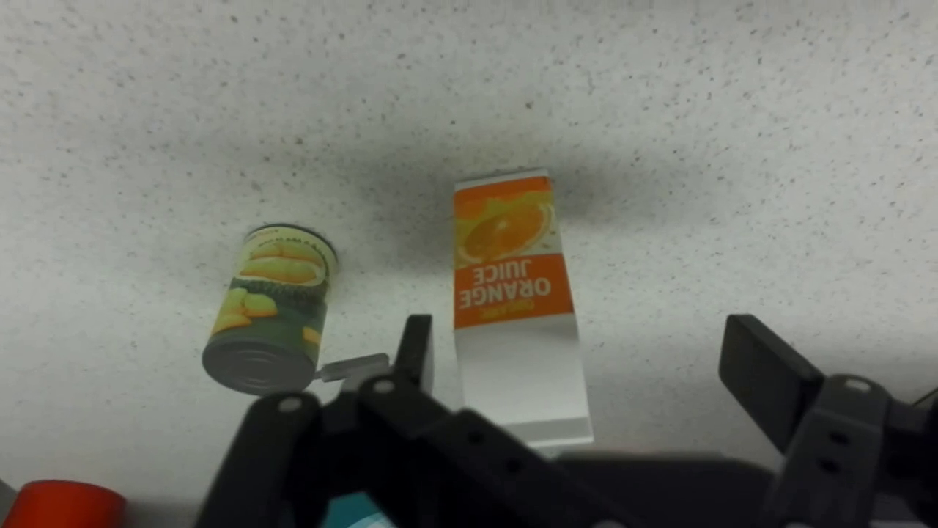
Operator: Depth of the boxy orange juice carton from the viewer (cm)? Return JSON.
Robot: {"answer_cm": 17.2}
Operator: Give the true size of the yellow-green can along its longest axis. Give it in cm. Return JSON.
Robot: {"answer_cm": 7.3}
Operator: how wide the yellow-green can is (cm)? Return JSON.
Robot: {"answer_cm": 4.0}
Operator: How far off is the yellow-green can from whoever took this picture (cm)? Return JSON.
Robot: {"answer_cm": 20.2}
